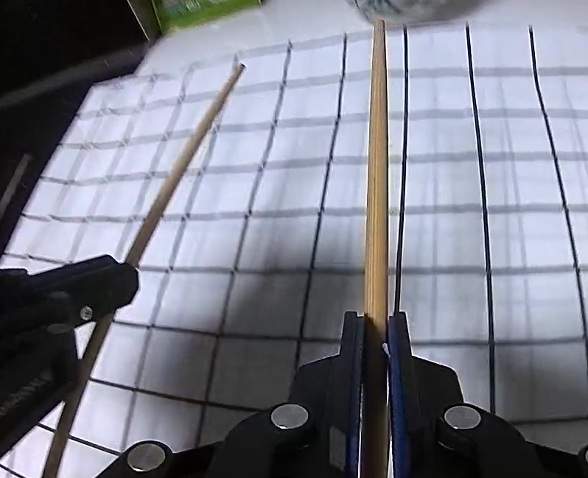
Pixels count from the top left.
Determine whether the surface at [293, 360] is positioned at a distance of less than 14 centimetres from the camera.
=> no
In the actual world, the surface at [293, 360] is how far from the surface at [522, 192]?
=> 0.157 metres
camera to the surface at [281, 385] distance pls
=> 0.216 metres
